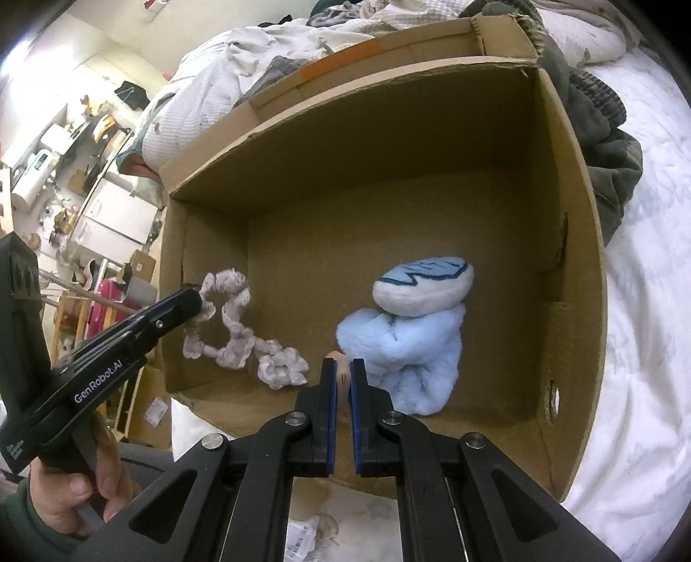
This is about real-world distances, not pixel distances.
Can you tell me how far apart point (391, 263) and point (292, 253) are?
0.326 feet

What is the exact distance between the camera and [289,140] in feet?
0.448

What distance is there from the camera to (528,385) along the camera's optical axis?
0.139 m

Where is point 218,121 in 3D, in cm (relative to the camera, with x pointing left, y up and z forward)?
(14.4, 20.5, 23.0)

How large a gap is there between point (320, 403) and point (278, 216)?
0.214 meters

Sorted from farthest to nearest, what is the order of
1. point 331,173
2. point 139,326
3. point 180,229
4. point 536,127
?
point 180,229 > point 331,173 > point 139,326 > point 536,127

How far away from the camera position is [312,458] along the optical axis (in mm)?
66

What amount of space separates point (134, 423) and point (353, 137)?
4.143 feet

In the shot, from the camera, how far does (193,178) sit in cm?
16.8

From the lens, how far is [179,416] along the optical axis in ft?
0.996

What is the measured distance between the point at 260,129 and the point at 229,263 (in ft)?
0.523

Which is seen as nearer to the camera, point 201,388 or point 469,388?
point 469,388

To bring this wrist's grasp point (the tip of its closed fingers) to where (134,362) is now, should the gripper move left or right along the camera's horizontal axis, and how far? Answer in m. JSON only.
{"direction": "left", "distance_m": 0.107}

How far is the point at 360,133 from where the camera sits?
0.430 ft

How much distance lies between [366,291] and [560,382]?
0.493 feet

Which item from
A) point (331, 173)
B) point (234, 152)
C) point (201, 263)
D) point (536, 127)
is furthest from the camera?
point (201, 263)

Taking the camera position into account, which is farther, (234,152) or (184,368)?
(184,368)

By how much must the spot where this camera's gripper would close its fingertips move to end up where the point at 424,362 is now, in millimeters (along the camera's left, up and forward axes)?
(-45, 1, 15)

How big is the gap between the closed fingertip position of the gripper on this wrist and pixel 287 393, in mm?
111

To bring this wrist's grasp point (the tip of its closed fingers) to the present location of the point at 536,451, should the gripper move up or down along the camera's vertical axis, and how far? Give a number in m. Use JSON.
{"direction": "down", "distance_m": 0.043}

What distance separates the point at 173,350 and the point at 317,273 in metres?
0.148

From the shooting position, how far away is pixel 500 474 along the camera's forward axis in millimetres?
50

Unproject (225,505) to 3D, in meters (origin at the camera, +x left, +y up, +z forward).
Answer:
(0.032, -0.056, 0.051)

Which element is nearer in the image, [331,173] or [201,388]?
[331,173]

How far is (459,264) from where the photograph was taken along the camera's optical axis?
0.463 feet

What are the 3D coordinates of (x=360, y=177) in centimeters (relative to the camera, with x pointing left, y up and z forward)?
(-1.3, 9.5, 19.1)

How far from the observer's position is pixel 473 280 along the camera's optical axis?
164 millimetres
